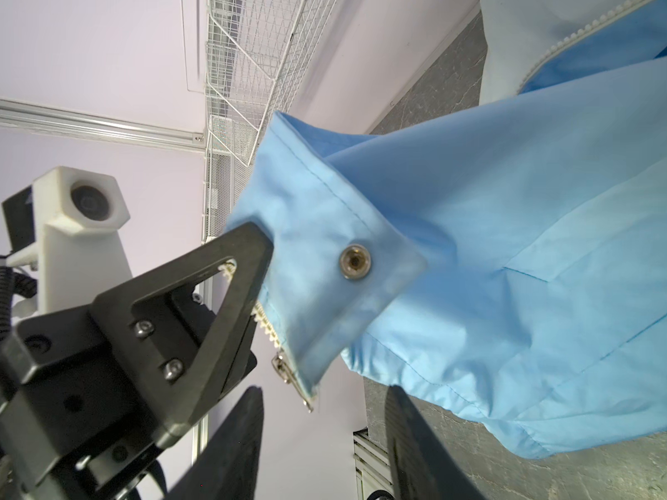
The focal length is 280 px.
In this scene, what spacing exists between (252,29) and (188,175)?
0.37 metres

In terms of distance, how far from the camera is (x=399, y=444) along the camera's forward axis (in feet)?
0.24

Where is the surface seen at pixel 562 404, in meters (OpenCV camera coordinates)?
(0.164, 0.104, 0.211)

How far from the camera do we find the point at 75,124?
59.5cm

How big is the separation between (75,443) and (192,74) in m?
0.60

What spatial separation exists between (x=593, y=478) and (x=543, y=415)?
18.6 centimetres

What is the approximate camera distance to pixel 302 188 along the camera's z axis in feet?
0.36

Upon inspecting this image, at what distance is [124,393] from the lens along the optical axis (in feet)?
0.37

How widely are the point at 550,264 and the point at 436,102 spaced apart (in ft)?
1.32

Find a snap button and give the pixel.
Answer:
[356,261]

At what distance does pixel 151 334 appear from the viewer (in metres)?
0.12

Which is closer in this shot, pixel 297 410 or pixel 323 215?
pixel 323 215

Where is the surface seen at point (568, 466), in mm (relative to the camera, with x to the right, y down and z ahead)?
(263, 228, 331)

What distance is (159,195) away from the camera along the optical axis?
0.66m

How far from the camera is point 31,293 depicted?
125 millimetres

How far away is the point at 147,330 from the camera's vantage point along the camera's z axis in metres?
0.12

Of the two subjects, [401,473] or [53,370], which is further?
[53,370]

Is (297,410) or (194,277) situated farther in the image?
(297,410)
